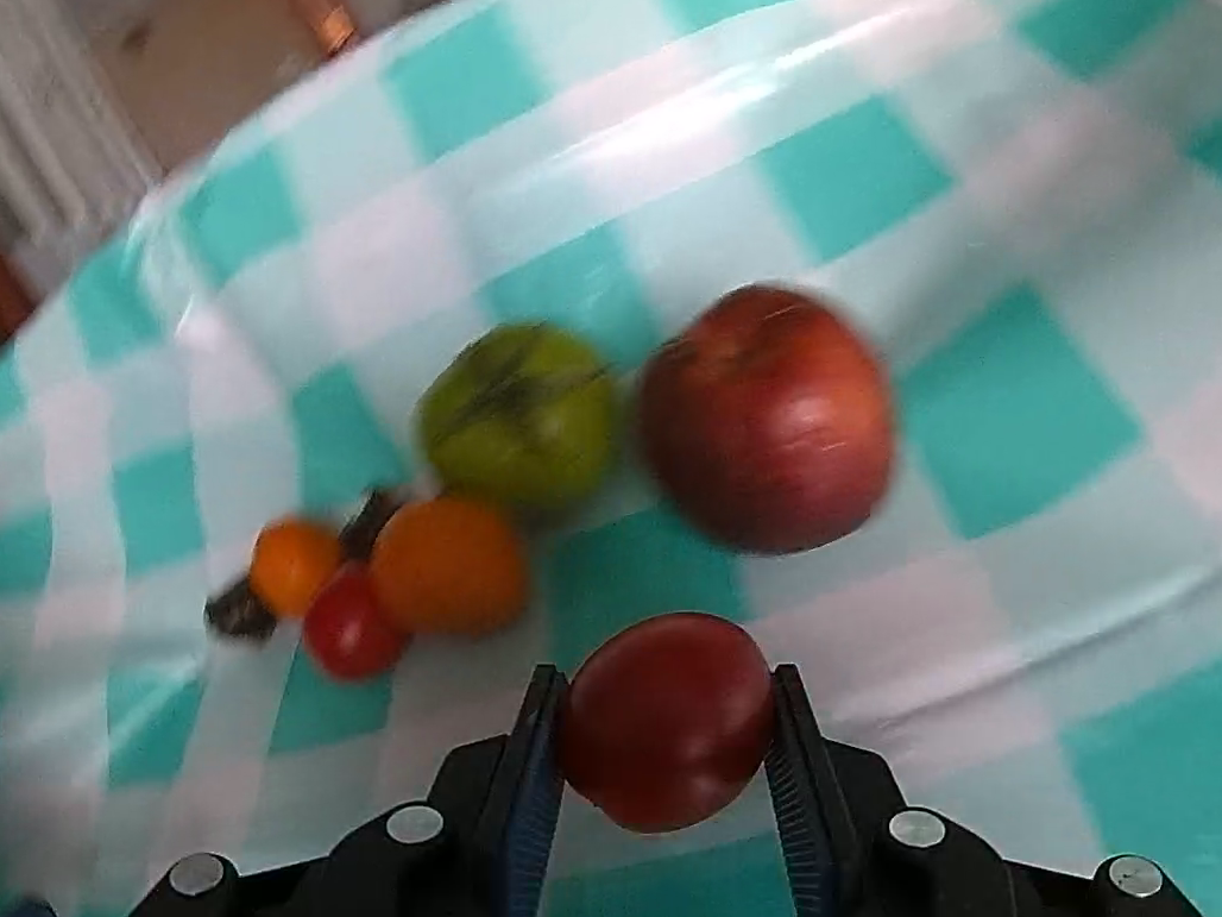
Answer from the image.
1. If this scene were split into depth-ordered layers for compositing, would the layer for the red apple sit below the layer for the red tomato seen at column 667, row 722?
Yes
2. Answer false or true: the red tomato seen at column 667, row 722 would be the longer one if set beside the red apple.
False
3. If the red apple started tipping sideways toward the green tomato seen at column 518, row 416, which side of the red apple, left or right as the camera sees it, would need a brace?
Left
4. If this photo were flipped top-to-bottom, would the green tomato seen at column 518, row 416 appear to the right or left of the red apple?
Left
5. Which would need a bigger patch of clear table to be put down, the red apple or the red tomato seen at column 667, row 722?
The red apple
